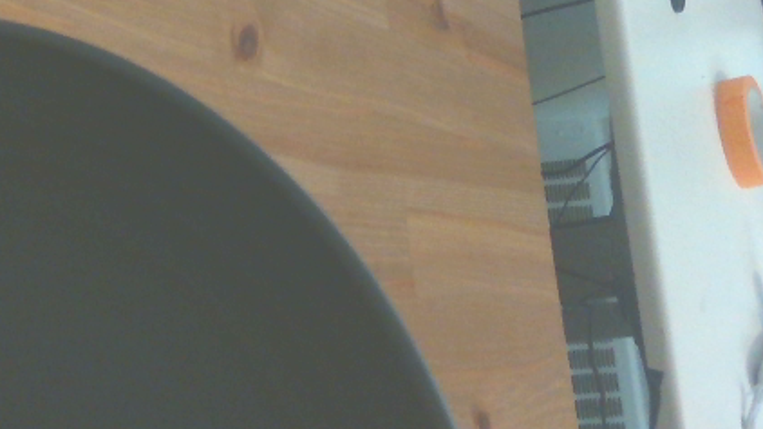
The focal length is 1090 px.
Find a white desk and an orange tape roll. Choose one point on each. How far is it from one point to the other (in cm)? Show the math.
White desk: at (664, 156), depth ≈ 75.7 cm
Orange tape roll: at (742, 129), depth ≈ 86.5 cm
Difference across the image ≈ 10.2 cm
Depth difference = 86.5 - 75.7 = 10.8 cm
Distance = √(difference across the image² + depth difference²) = √(10.2² + 10.8²) = 14.9 cm
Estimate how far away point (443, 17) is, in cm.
59.1
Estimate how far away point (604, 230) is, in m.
0.798
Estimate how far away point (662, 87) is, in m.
0.782
